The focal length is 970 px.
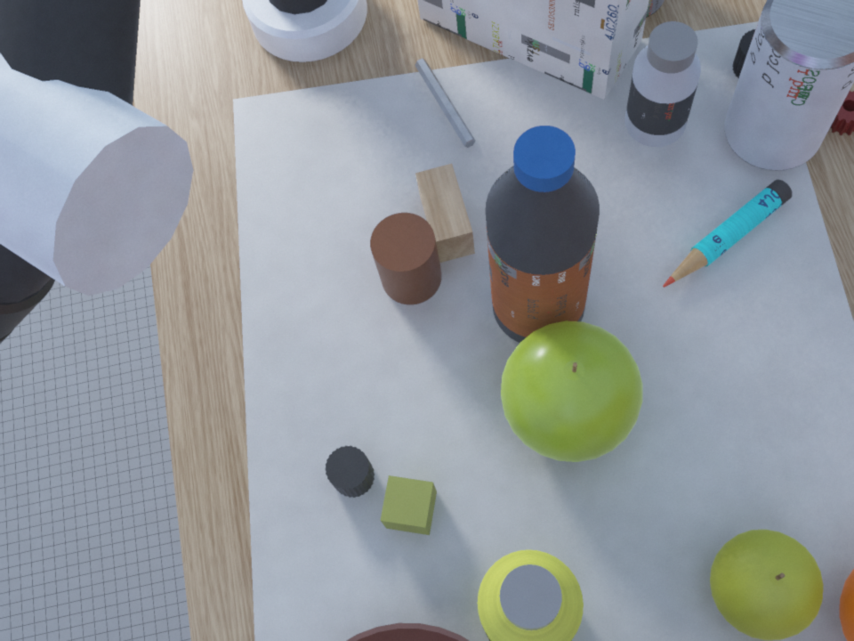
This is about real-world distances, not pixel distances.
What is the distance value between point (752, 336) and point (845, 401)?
0.068 metres

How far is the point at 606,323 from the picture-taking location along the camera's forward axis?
0.638 m

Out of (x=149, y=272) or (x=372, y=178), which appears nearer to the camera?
(x=372, y=178)

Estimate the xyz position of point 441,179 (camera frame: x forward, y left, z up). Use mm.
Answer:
(652, -10, 95)

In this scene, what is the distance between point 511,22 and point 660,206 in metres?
0.165

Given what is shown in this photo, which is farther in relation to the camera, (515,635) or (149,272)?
(149,272)

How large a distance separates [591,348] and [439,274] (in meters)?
0.136

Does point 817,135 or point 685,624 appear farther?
point 817,135

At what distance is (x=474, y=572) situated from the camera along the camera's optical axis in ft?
1.924

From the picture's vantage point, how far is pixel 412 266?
60.6 centimetres

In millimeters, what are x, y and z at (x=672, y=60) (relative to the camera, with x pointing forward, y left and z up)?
(603, -153, 162)

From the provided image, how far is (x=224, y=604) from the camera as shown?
23.44 inches

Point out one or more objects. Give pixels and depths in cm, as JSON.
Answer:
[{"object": "marker", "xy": [733, 229], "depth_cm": 63.7}, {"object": "cylinder", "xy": [406, 257], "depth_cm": 60.9}]

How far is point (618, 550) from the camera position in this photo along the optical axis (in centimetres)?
58.4

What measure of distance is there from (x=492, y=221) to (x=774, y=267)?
230 mm

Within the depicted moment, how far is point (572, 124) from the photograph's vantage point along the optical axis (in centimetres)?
69.6

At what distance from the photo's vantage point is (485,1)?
678mm

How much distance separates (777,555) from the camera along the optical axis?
52.3 cm
